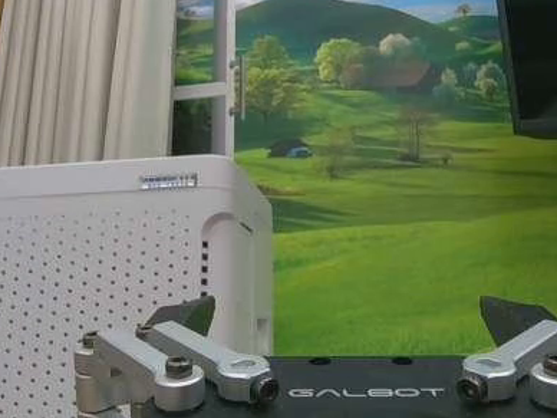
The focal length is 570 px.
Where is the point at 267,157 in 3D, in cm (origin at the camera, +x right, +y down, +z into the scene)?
(-2.3, -11.1, 121.1)

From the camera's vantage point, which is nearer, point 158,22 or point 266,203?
point 266,203

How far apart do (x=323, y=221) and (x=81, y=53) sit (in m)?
0.611

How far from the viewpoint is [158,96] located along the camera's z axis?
1189 millimetres

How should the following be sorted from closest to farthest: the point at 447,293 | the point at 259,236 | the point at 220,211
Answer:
1. the point at 220,211
2. the point at 259,236
3. the point at 447,293

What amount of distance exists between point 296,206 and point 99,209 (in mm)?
557

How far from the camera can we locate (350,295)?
1116 mm

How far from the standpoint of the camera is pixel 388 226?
3.708ft

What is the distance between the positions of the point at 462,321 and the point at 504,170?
1.023 ft

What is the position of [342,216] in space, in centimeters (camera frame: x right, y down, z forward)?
(13.0, 1.5, 115.3)

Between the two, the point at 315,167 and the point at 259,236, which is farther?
the point at 315,167

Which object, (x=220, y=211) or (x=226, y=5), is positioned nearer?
(x=220, y=211)

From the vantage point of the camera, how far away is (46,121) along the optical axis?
3.810 feet

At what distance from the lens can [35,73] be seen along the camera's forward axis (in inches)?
47.03

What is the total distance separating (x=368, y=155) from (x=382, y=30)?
0.960 ft

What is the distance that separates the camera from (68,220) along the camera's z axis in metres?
0.680

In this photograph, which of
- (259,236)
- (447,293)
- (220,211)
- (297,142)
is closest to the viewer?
(220,211)

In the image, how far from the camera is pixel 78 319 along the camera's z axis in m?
0.650

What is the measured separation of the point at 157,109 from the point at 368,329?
614 millimetres

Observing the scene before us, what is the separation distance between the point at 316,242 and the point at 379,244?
0.418ft

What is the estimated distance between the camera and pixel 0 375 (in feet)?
2.142

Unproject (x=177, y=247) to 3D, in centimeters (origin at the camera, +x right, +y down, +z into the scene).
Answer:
(-11.3, 4.3, 64.9)

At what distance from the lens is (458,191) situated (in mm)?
1118
